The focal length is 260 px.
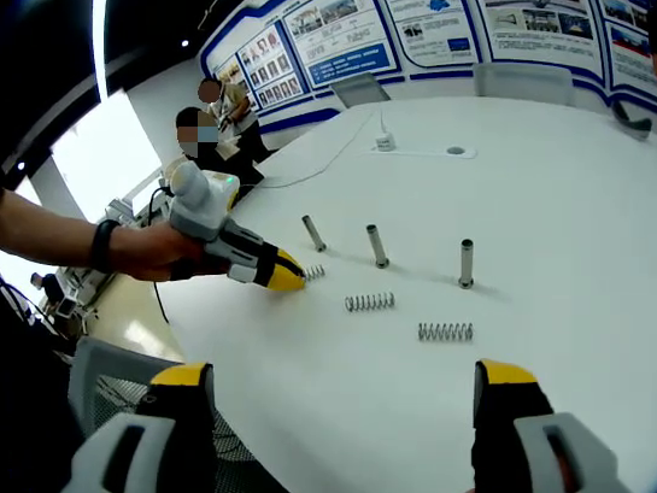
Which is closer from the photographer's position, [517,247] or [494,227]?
[517,247]

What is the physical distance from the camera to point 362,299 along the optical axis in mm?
266

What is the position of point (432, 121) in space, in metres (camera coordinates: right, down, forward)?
(0.301, -0.373, 0.638)

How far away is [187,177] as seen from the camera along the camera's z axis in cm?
21.3

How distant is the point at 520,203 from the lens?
11.17 inches

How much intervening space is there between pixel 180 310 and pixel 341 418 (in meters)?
0.344

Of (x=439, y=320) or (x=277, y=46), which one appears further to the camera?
(x=277, y=46)

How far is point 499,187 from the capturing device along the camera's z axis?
323 mm

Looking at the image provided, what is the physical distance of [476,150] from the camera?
0.432 metres

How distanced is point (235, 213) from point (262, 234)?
0.181m

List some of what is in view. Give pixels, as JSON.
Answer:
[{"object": "table", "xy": [581, 189]}]

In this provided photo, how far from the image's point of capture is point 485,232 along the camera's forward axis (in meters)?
0.275

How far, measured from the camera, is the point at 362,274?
30.3cm

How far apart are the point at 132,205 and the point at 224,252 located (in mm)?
3172

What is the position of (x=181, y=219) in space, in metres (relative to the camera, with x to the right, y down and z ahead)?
(-0.157, -0.028, 0.236)

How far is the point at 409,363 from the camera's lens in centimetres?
20.0

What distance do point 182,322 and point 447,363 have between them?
0.388m

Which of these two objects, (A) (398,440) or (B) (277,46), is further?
(B) (277,46)
